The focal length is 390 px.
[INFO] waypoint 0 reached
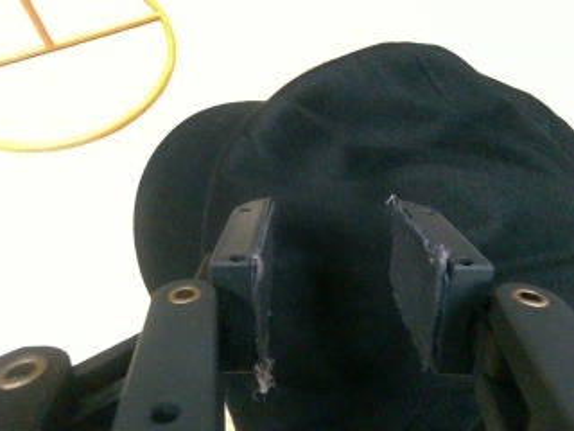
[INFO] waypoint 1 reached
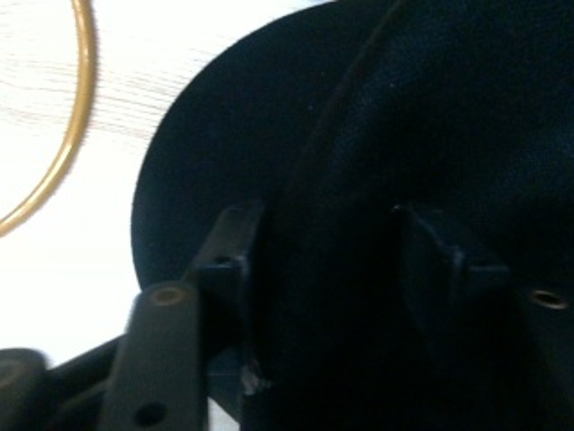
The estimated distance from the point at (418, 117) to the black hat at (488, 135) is 25 mm.
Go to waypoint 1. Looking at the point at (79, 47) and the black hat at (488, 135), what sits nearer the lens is the black hat at (488, 135).
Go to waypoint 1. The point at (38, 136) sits 153 mm from the camera.
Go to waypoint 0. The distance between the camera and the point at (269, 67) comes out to 280 mm.
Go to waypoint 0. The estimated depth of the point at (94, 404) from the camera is 61 mm.
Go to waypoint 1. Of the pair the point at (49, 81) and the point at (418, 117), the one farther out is the point at (49, 81).
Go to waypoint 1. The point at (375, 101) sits 106 mm from the camera.
